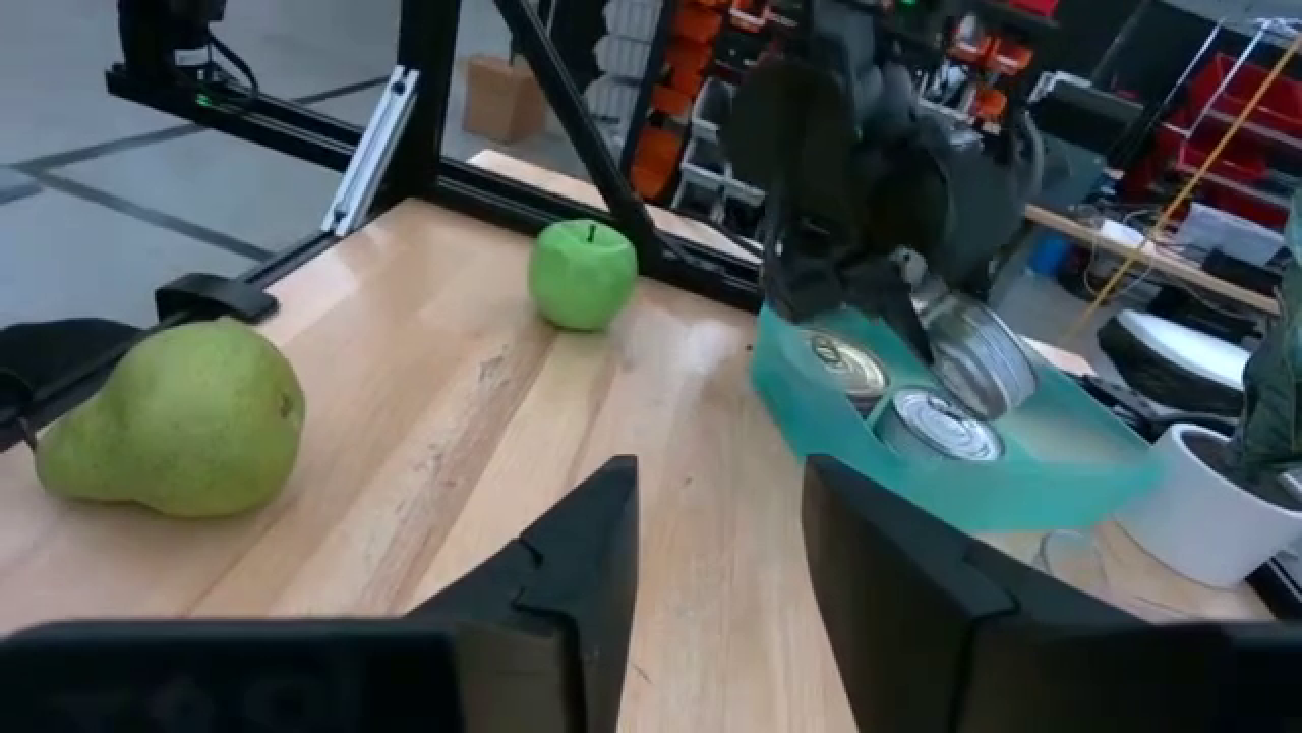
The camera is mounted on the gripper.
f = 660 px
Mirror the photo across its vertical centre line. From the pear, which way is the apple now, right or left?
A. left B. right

A. left

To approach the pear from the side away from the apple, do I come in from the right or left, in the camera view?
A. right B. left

B. left

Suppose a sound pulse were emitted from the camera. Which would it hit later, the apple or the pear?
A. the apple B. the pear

A. the apple

